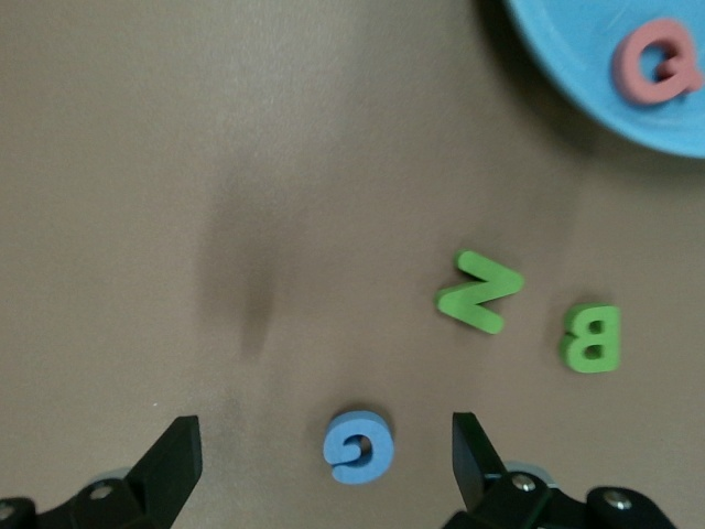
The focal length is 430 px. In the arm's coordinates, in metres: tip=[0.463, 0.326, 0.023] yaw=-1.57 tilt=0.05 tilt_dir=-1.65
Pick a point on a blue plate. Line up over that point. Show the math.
Blue plate: at (571, 35)
Where the gripper would land: (327, 388)
Error right in the picture ≈ 0.104 m
Error up in the picture ≈ 0.153 m
Picture right, in the arm's axes = (cos(yaw), sin(yaw)) = (cos(-1.57), sin(-1.57)) = (0.001, -1.000)
Picture up, in the arm's axes = (-sin(yaw), cos(yaw)) = (1.000, 0.001)
Move = error right · picture right + error up · picture up = 0.104 · (0.001, -1.000) + 0.153 · (1.000, 0.001) = (0.153, -0.104) m
Target = tip + move = (0.463, 0.326) + (0.153, -0.104) = (0.616, 0.222) m
Length of the move = √(0.153² + (-0.104)²) = 0.185 m
Lined up to begin with (within 0.02 m)? 0.185 ≥ 0.02, so no
